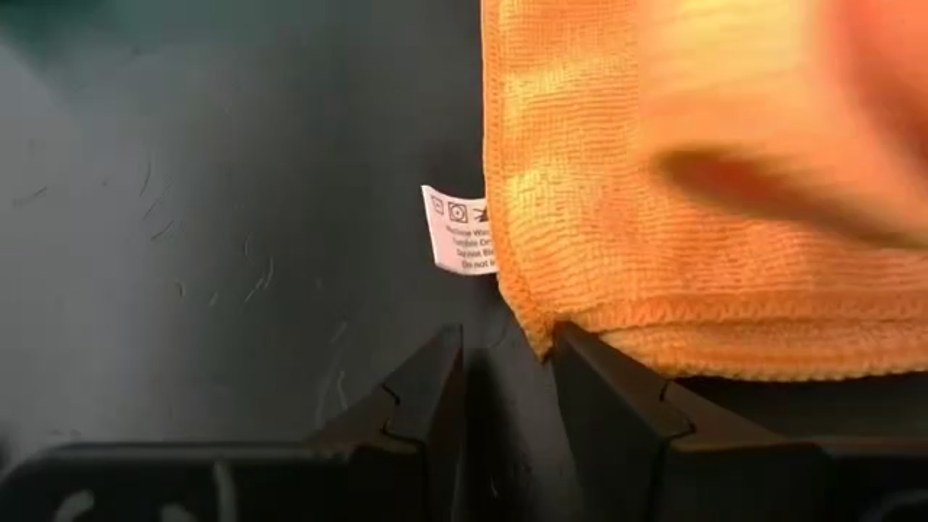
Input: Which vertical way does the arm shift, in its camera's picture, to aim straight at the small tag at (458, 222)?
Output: up
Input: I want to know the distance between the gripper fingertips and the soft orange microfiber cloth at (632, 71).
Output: 84mm
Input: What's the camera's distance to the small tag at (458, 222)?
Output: 125mm
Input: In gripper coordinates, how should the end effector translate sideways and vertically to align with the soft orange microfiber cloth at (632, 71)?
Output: 36mm right, then 61mm up
